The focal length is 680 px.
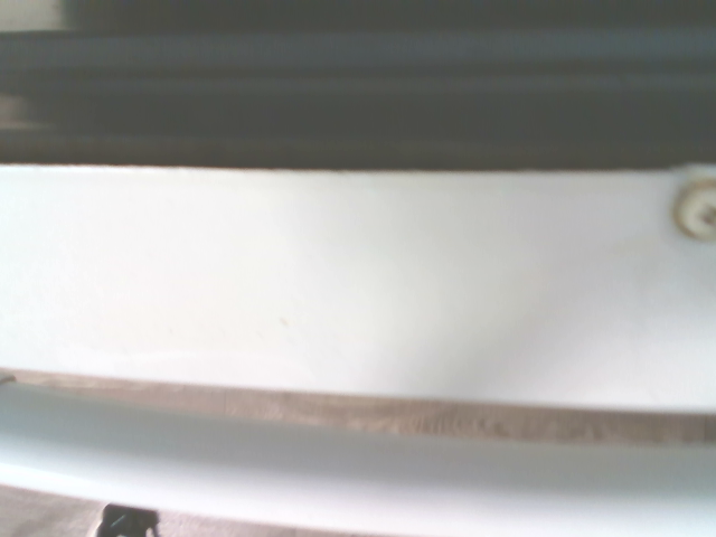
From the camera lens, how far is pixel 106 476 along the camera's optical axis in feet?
0.584

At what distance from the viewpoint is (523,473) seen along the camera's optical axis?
17.9cm

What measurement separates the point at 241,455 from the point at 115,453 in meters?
0.033

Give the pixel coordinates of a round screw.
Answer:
[698,212]

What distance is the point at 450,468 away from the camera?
0.597ft

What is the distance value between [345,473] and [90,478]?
0.219ft

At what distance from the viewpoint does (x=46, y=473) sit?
181 mm

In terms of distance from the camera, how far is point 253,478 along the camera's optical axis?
178 millimetres

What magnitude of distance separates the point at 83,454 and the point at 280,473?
0.052 metres

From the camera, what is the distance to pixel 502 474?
0.587 ft

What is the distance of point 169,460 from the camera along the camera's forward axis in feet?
0.590

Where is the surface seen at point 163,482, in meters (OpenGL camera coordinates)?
(-0.051, -0.057, -0.177)

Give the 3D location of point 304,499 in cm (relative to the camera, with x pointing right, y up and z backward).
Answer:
(-1.4, -6.1, -17.6)

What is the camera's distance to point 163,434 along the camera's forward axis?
187 mm

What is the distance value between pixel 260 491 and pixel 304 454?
0.050 ft
